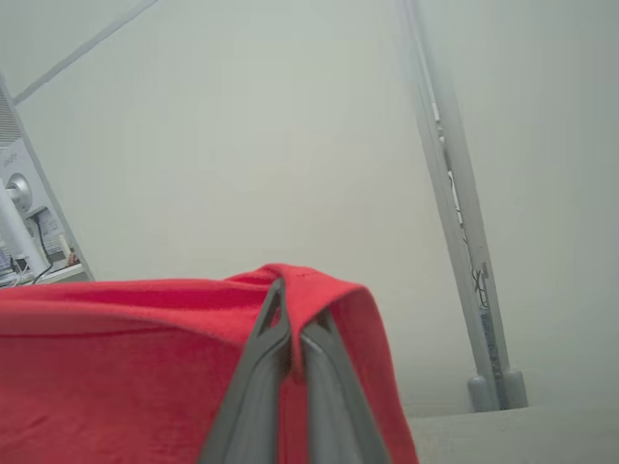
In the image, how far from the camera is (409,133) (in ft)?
2.060

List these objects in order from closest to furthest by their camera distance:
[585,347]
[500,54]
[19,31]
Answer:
[500,54] → [585,347] → [19,31]

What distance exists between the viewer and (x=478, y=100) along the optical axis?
588 millimetres

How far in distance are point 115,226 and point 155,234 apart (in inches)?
4.79

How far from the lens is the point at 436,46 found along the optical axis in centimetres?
58.2

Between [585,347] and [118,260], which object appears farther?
[118,260]

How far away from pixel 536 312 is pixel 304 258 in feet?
1.593

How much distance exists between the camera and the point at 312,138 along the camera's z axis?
0.664 m

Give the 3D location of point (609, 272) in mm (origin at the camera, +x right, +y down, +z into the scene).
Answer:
(554, 76, 597)

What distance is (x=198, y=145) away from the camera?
2.346 feet

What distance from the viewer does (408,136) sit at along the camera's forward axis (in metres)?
0.630

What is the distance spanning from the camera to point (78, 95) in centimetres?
73.5

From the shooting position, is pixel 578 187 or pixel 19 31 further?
pixel 19 31

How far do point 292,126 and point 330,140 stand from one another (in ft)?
0.273

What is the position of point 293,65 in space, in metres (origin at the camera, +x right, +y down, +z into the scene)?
(-0.033, -0.321, 0.639)

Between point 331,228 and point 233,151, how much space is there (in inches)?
10.68

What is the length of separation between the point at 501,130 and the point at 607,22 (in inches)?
8.26

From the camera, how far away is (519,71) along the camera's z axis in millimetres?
564

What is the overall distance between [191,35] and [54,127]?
16.67 inches

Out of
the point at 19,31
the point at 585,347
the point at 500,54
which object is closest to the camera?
the point at 500,54

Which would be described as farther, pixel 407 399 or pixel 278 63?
pixel 407 399

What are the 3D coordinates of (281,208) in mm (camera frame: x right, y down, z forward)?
(-64, -51, 709)

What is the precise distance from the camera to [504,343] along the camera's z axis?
0.673 m
